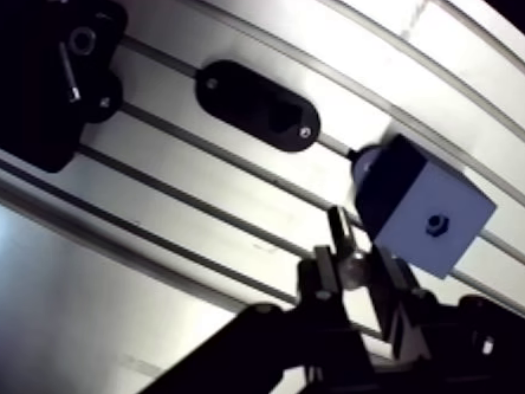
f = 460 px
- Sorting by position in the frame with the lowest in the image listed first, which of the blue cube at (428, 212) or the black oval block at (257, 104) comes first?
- the blue cube
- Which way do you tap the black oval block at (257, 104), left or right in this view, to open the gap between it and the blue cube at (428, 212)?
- left
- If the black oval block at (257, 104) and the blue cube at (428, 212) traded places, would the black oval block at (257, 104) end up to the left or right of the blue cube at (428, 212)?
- right
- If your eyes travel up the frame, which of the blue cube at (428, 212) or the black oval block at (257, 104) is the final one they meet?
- the black oval block
